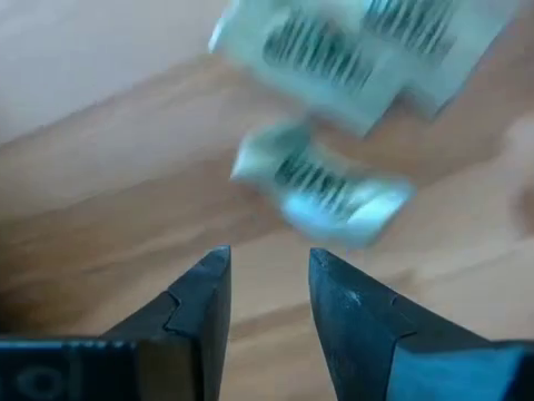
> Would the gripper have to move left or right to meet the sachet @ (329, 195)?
Right.
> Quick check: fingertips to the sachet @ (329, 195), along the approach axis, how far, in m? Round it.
0.03 m.
